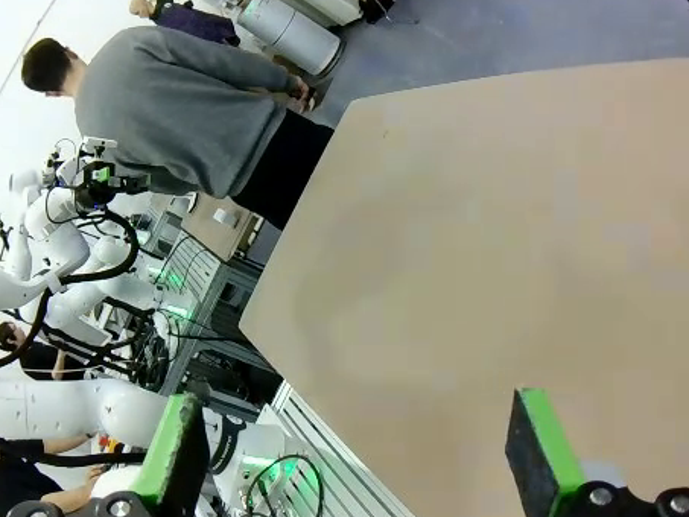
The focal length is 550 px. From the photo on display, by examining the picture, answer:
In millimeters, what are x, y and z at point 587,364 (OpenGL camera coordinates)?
(231, -100, -482)

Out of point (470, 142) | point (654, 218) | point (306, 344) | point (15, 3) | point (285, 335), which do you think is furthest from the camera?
point (15, 3)

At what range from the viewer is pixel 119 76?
1470mm

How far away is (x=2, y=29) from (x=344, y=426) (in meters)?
3.60

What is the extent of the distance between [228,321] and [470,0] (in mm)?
2235

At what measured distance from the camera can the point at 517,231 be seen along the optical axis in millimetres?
639

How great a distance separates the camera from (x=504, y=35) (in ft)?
8.11

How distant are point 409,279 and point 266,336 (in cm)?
41.4

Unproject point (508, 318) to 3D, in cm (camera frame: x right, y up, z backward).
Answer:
(18.4, -6.7, -59.4)

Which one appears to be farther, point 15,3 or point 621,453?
point 15,3

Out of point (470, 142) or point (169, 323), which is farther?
point (169, 323)

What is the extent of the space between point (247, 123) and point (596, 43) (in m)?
1.40

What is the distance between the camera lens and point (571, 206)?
58.3cm

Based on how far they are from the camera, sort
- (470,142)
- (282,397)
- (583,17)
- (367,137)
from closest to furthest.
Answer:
(470,142) < (367,137) < (282,397) < (583,17)

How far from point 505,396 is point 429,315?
18.6 cm

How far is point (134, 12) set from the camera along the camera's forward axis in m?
3.09

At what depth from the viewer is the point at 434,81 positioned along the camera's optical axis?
286.2 cm

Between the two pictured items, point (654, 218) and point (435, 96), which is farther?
point (435, 96)

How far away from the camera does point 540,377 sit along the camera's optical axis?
1.711 feet

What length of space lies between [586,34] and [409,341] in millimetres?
1849

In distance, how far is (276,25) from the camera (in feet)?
12.01

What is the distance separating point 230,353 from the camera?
2.35m

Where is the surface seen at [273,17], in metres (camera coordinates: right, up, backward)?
(-0.503, 1.712, -3.631)
